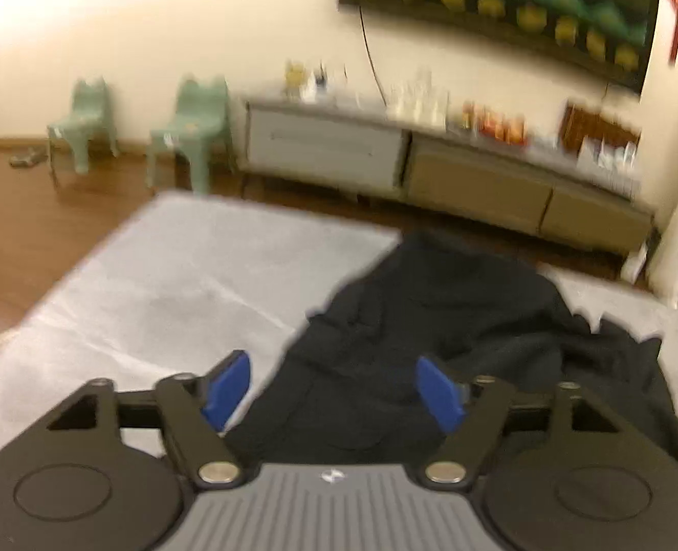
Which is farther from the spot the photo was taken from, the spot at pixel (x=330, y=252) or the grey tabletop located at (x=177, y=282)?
Measured from the camera, the farther of the spot at pixel (x=330, y=252) and the grey tabletop located at (x=177, y=282) is the spot at pixel (x=330, y=252).
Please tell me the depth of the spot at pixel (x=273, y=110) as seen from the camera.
The z-distance from the camera to the spot at pixel (x=273, y=110) is 4.4 feet.
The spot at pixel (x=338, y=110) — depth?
From the look of it, the spot at pixel (x=338, y=110) is 4.3 feet from the camera.
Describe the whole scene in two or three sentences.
A black piece of fabric lies crumpled on a pale grey surface, with a dark gripper with blue pads in the foreground. Behind it, a long low cabinet with assorted small items on top stands against a cream wall, below part of a dark screen. Two green chairs stand on a brown floor to the left.
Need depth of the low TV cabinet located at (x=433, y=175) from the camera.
The camera sees the low TV cabinet located at (x=433, y=175) at a depth of 4.3 feet.
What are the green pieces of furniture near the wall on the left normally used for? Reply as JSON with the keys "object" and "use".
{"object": "chair", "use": "sitting on"}
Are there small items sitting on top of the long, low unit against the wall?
Yes, several small items.
